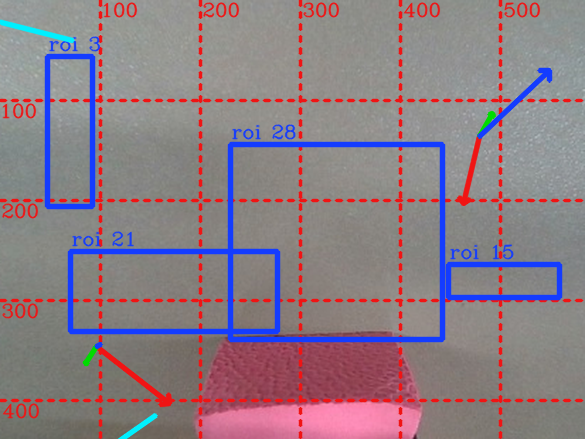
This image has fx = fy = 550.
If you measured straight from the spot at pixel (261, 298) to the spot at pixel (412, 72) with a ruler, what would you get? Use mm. Close to 91 millimetres.
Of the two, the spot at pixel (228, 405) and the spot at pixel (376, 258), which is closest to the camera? The spot at pixel (228, 405), it seems.
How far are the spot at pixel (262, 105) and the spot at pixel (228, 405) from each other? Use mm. Estimated: 96 millimetres.
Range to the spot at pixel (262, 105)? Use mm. 183 millimetres.
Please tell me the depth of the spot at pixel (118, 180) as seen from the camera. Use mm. Its depth is about 189 millimetres.
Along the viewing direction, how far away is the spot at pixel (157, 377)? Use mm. The camera is 198 millimetres from the spot at pixel (157, 377).
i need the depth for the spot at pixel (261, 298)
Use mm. 192 millimetres, roughly.
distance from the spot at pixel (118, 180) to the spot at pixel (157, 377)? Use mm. I get 71 millimetres.
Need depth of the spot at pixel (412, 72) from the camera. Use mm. I'd estimate 180 millimetres.
